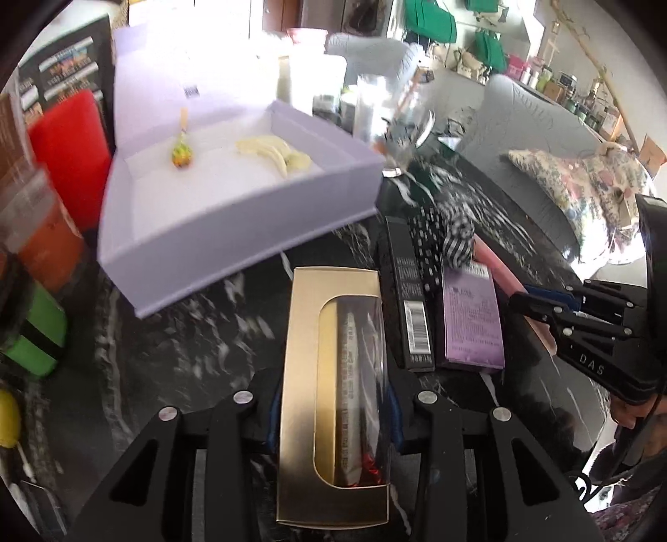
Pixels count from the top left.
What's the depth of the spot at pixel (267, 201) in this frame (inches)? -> 6.0in from the camera.
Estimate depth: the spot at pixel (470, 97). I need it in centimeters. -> 53.6cm or so.
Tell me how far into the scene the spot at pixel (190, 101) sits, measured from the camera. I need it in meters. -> Roughly 0.229m.
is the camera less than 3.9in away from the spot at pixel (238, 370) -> No
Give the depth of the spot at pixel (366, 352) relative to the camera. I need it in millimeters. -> It's about 89mm away.
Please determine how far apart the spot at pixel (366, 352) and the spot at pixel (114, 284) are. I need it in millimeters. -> It comes to 207mm.
